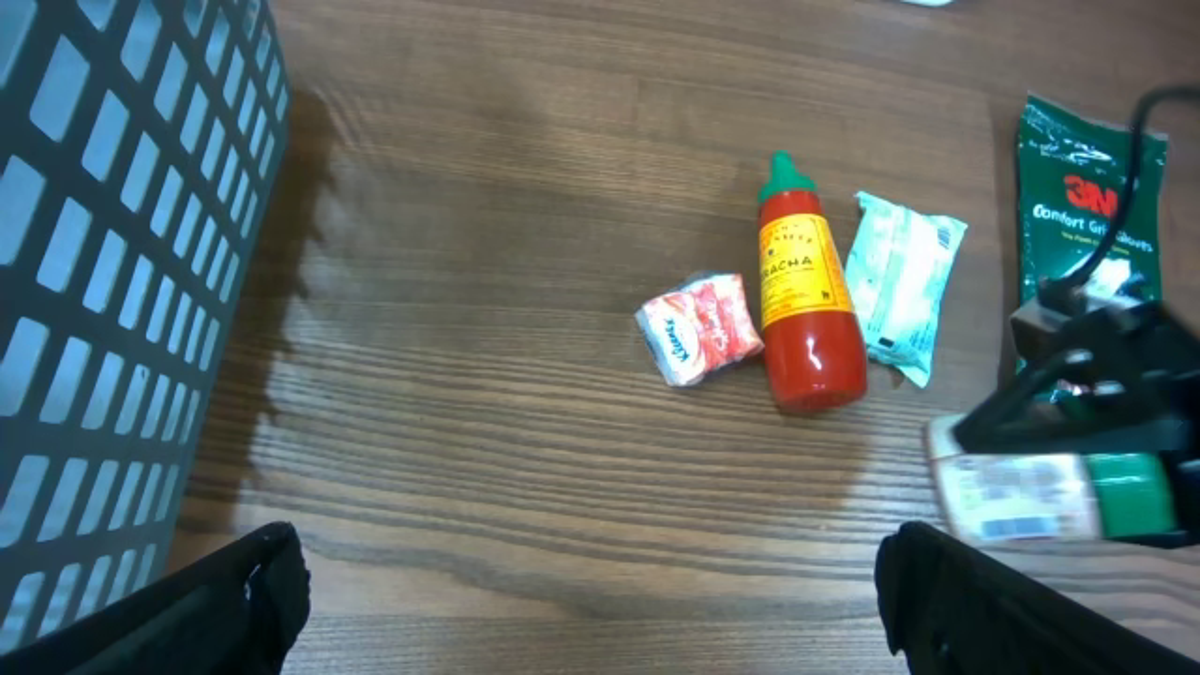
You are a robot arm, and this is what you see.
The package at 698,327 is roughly 0.066 metres across.
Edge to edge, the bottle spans 0.050 metres.
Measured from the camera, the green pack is 0.495 metres away.
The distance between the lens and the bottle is 0.365 metres.
